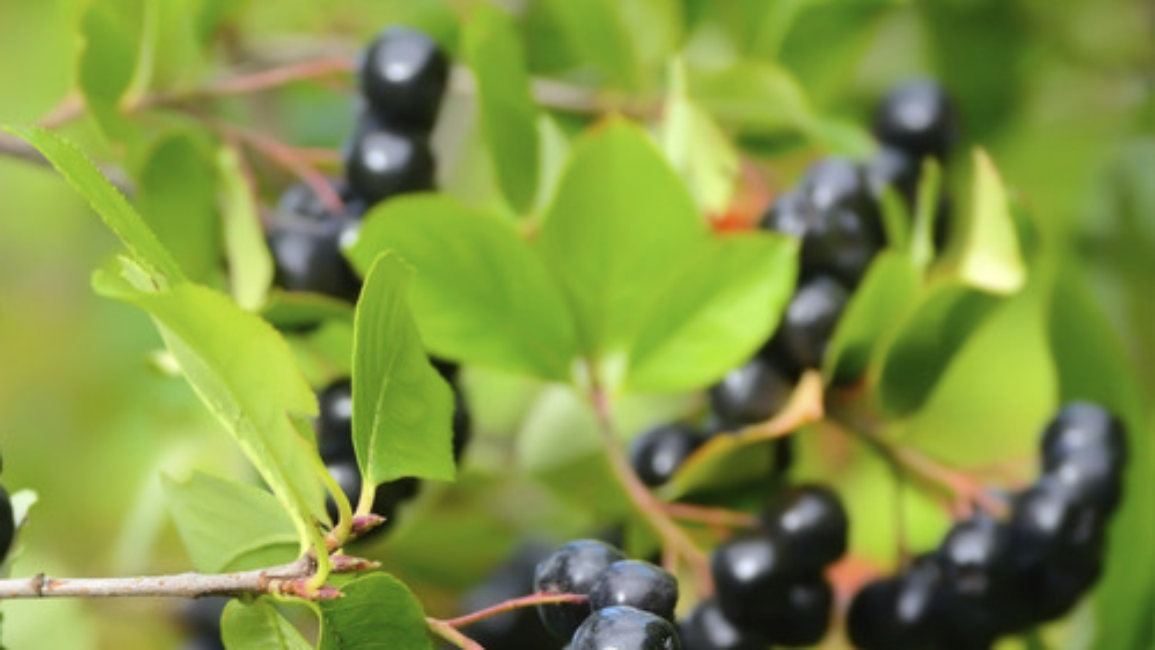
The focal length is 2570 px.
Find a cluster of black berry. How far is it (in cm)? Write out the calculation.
Pixel: (825, 267)
Opposite edges: (658, 484), (940, 86)
Span in pixels = sqrt((940 - 658)^2 + (484 - 86)^2) = 488 px
True span: about 5.1 cm
Distance from the camera = focal length * true span / span in pixels = 2570 * 5.1 / 488 = 26.9 cm
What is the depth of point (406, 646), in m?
0.207
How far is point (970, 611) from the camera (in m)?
0.263
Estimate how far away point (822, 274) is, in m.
0.267
